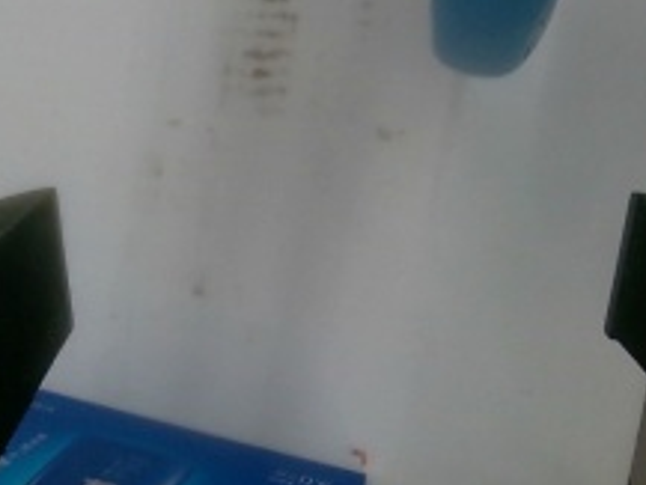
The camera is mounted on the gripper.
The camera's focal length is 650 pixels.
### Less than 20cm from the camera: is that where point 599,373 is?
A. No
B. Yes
A. No

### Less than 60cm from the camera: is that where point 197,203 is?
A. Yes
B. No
A. Yes

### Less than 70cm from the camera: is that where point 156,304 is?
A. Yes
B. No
A. Yes

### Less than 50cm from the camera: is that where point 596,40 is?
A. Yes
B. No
A. Yes

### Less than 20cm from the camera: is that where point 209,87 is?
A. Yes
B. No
B. No

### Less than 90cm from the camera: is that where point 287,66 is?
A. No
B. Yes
B. Yes

